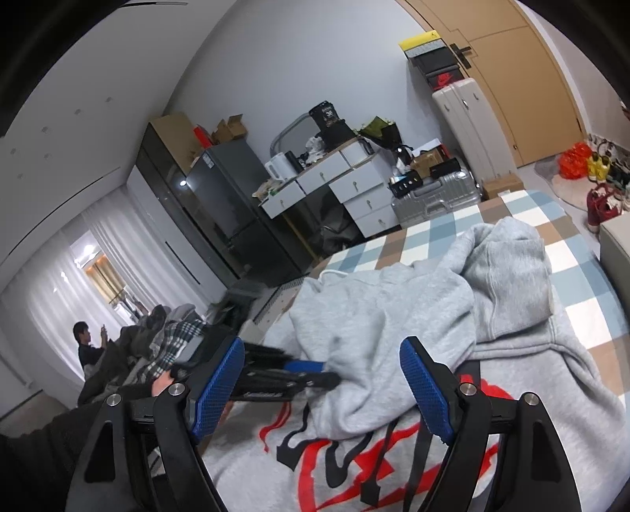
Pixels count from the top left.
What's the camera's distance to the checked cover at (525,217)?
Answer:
0.32 meters
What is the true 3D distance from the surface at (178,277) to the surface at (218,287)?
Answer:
0.66 meters
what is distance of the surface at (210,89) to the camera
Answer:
1.67 meters
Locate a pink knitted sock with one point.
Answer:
no pink knitted sock in view
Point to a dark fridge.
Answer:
(224,205)
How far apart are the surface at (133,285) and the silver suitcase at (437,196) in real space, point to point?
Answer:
3.40 meters
